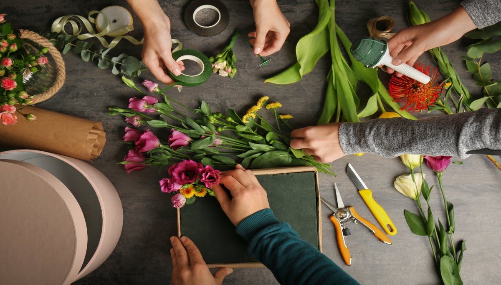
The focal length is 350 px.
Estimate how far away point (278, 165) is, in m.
0.775
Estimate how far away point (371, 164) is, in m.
0.806
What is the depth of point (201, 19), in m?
0.830
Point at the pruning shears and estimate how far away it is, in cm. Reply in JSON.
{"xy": [346, 219], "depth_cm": 78.2}
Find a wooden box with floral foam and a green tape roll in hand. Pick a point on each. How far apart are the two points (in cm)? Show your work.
Wooden box with floral foam: at (282, 203), depth ~ 74.2 cm
Green tape roll in hand: at (197, 59), depth ~ 76.6 cm
Gap across the image ~ 35.8 cm
Depth gap = 76.6 - 74.2 = 2.4 cm
Total distance = sqrt(gap across the image**2 + depth gap**2) = sqrt(35.8**2 + 2.4**2) = 35.9 cm
